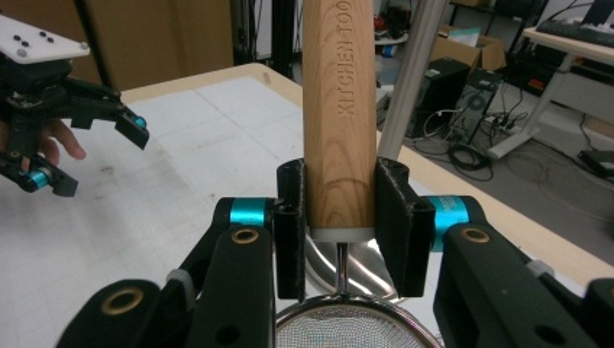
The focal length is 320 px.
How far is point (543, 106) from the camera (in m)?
1.676
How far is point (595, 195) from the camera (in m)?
1.523
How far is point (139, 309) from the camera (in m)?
0.050
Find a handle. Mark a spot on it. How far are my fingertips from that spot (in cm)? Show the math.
Where the fingertips would meet: at (331, 192), depth ≈ 11.2 cm
Handle: at (339, 45), depth ≈ 9.8 cm
Ahead = object depth − fingertip depth = 9.8 − 11.2 = -1.4 cm
Right of the fingertips ≈ 0.1 cm
Down from the fingertips ≈ -4.6 cm
Distance = √(ahead² + right² + down²) = √((-1.4)² + 0.1² + (-4.6)²) = 4.8 cm
